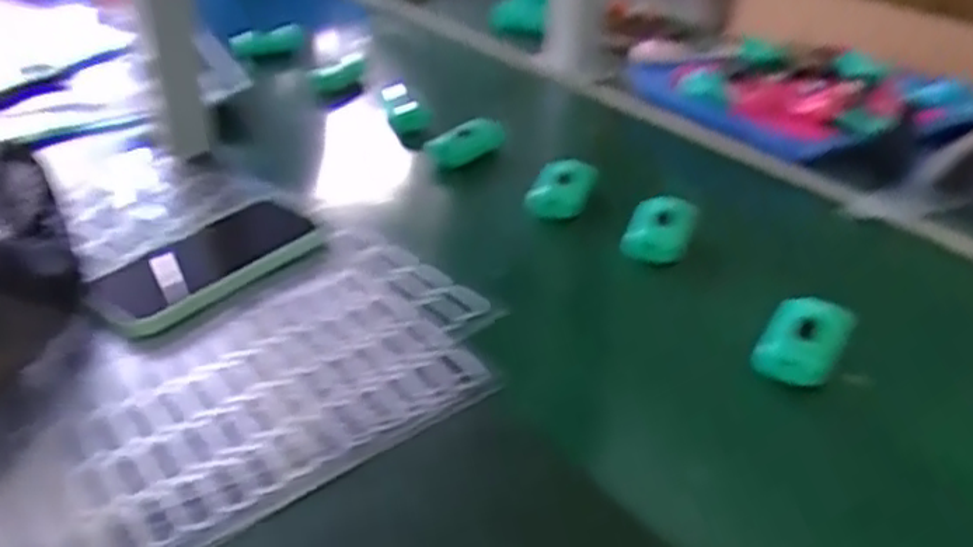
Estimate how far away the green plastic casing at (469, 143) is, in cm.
75.4
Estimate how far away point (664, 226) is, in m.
0.604
